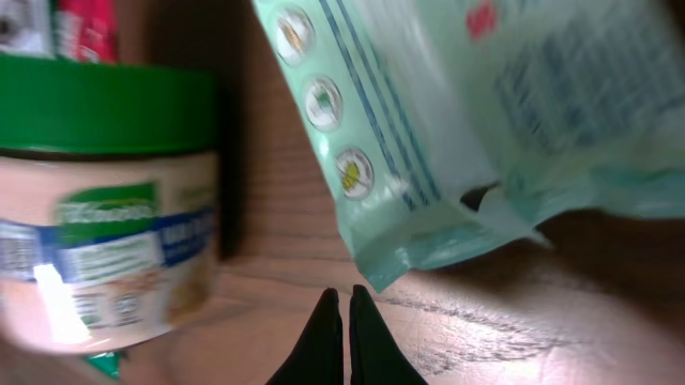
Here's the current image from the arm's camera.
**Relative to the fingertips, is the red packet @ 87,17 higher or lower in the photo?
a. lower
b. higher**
b

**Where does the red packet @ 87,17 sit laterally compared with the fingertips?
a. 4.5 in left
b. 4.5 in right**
a

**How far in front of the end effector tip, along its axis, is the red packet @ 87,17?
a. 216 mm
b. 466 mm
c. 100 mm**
c

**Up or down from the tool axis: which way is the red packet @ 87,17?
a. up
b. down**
a

